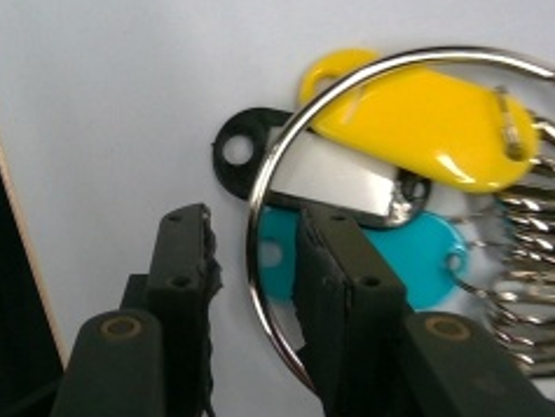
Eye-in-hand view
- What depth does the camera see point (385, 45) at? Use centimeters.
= 11.8
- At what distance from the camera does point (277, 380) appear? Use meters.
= 0.121
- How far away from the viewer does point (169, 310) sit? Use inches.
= 2.8
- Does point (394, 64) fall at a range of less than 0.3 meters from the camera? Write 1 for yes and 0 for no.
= 1
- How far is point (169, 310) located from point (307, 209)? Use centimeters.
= 4.9
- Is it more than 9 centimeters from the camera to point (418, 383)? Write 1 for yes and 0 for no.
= 0
